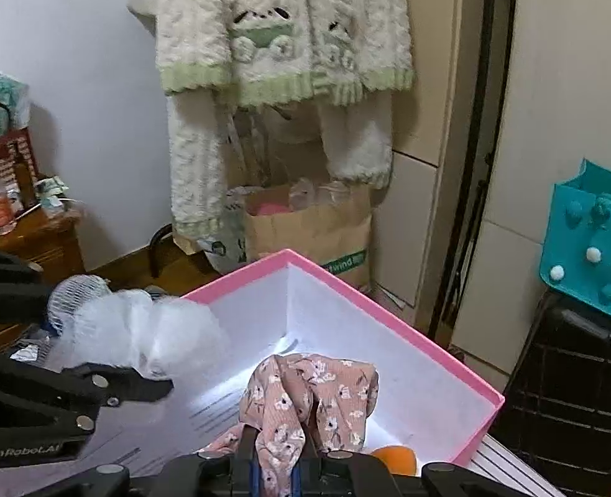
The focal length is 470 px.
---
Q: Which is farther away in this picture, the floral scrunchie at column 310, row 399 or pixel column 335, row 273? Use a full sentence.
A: Looking at the floral scrunchie at column 310, row 399 and pixel column 335, row 273, the one further back is pixel column 335, row 273.
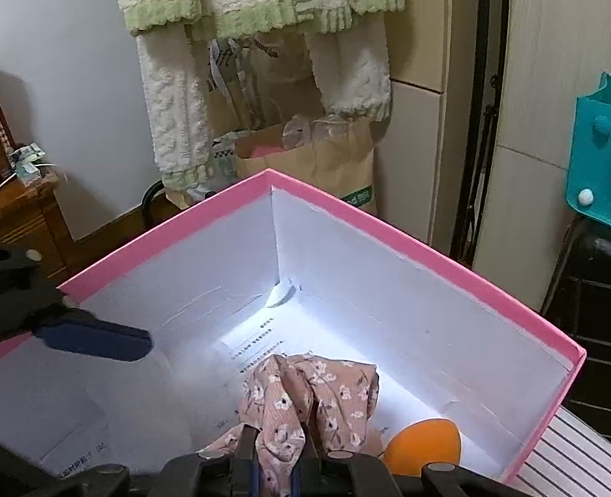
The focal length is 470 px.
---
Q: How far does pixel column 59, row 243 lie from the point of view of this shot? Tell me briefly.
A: The depth of pixel column 59, row 243 is 928 mm.
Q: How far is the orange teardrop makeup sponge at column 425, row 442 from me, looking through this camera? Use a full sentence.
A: The estimated depth of the orange teardrop makeup sponge at column 425, row 442 from the camera is 210 mm.
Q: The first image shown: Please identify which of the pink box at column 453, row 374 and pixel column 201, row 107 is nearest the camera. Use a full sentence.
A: In the depth comparison of the pink box at column 453, row 374 and pixel column 201, row 107, the closer one is the pink box at column 453, row 374.
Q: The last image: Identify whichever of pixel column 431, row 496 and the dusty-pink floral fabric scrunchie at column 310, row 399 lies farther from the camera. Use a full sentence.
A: Of pixel column 431, row 496 and the dusty-pink floral fabric scrunchie at column 310, row 399, the one sitting further away is the dusty-pink floral fabric scrunchie at column 310, row 399.
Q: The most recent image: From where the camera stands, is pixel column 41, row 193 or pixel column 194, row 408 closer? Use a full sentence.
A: Comparing pixel column 41, row 193 and pixel column 194, row 408, the smaller distance from the camera belongs to pixel column 194, row 408.
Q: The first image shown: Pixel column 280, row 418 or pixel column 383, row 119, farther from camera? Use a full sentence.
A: Seen from the camera, of pixel column 280, row 418 and pixel column 383, row 119 the further one is pixel column 383, row 119.
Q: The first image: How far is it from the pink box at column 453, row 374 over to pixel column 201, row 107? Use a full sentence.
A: Between the pink box at column 453, row 374 and pixel column 201, row 107, the distance is 728 mm.
